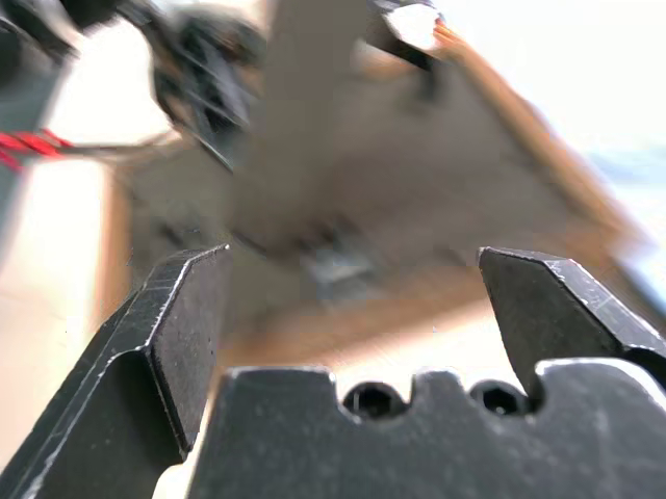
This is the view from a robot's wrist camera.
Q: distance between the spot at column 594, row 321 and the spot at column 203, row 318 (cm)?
6.9 centimetres
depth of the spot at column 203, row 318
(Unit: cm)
8.1 centimetres
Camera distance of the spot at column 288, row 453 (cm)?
4.3 centimetres
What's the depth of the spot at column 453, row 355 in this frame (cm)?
22.4 centimetres
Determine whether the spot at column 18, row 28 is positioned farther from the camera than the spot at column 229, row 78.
yes
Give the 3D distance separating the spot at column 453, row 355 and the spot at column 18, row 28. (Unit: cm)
31.9 centimetres
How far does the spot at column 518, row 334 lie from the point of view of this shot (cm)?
8.6 centimetres
